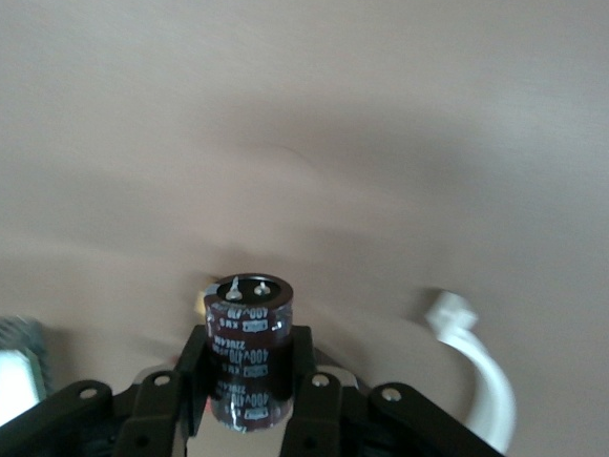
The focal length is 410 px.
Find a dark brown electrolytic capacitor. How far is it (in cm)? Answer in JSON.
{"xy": [247, 316], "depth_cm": 13.1}
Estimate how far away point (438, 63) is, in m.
0.234
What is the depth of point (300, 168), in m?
0.251
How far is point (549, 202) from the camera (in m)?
0.260
